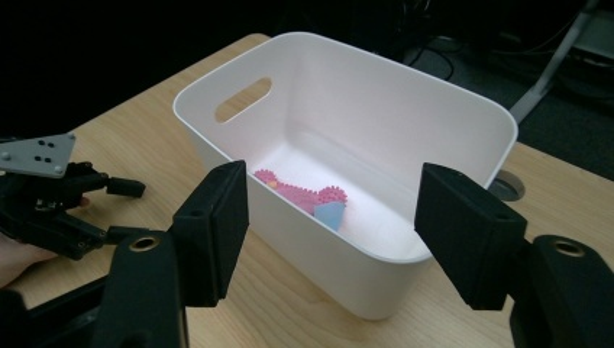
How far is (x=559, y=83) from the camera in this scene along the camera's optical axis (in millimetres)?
1504

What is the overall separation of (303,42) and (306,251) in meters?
0.239

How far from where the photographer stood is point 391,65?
1.021 feet

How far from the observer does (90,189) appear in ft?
1.184

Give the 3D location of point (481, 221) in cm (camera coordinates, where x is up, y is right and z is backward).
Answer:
(-1.1, 4.0, -7.2)

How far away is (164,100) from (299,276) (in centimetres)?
39.0

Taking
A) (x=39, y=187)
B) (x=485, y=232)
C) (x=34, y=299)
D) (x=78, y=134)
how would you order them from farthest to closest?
(x=78, y=134) → (x=34, y=299) → (x=39, y=187) → (x=485, y=232)

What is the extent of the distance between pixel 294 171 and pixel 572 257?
35.6 cm

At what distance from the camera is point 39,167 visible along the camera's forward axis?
26.9 cm

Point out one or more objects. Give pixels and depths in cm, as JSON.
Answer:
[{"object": "bin", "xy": [403, 70], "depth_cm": 30.4}, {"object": "round grommet", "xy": [507, 187], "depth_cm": 38.3}, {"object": "pink toy", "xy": [301, 195], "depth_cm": 35.0}]

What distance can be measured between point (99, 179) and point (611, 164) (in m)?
1.613

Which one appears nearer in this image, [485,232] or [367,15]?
[485,232]

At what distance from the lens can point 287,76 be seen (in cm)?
38.6

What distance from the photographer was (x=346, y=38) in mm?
1490

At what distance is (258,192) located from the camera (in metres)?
0.238

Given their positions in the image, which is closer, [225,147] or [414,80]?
[414,80]

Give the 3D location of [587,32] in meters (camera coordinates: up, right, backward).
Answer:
(0.552, 1.098, -1.226)

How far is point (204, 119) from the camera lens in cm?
33.1
